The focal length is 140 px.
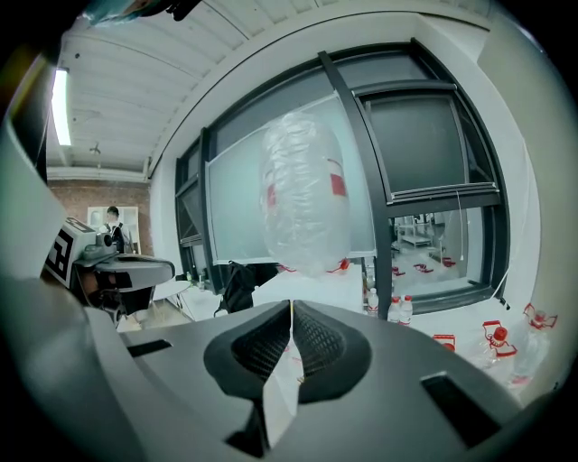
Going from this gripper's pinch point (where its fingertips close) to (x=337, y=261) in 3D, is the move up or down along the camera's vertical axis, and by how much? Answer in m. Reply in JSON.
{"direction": "down", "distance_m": 0.036}

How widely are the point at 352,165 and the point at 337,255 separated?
0.737 metres

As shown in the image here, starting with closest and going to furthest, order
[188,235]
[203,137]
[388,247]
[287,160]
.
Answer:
1. [287,160]
2. [388,247]
3. [203,137]
4. [188,235]

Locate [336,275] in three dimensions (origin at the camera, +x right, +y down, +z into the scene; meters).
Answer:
(0.140, 0.142, 0.397)

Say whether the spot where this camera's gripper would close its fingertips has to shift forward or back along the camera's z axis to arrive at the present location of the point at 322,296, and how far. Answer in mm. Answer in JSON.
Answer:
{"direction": "forward", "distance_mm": 195}

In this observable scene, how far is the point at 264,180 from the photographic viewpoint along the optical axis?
1.406ft

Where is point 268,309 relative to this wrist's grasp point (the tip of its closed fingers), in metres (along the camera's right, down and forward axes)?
(-0.009, 0.004, -0.019)

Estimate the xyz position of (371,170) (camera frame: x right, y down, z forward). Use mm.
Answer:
(487, -361, 715)

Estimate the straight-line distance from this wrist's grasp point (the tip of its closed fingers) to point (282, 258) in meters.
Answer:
0.256

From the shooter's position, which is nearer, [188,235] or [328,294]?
[328,294]

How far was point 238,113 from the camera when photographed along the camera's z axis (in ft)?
4.582

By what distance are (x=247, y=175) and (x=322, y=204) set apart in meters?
1.182

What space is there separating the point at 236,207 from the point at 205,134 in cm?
143.4

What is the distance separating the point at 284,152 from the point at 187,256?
2530 millimetres

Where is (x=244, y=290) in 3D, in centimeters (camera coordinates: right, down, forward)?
(-43.6, 56.6, 117.7)

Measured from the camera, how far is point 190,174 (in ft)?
6.670

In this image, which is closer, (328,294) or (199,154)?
(328,294)

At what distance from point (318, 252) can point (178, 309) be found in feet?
7.213

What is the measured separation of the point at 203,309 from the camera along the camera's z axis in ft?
3.894

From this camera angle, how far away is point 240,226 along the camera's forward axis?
4.381 ft

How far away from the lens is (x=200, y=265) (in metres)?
1.887

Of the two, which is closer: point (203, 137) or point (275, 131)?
point (275, 131)

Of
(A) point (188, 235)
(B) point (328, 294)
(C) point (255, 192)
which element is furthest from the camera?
(A) point (188, 235)

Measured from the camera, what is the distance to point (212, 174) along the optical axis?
1586mm

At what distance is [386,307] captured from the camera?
0.687 meters

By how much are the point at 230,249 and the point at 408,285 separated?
180.1 cm

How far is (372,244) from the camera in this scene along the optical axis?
31.63 inches
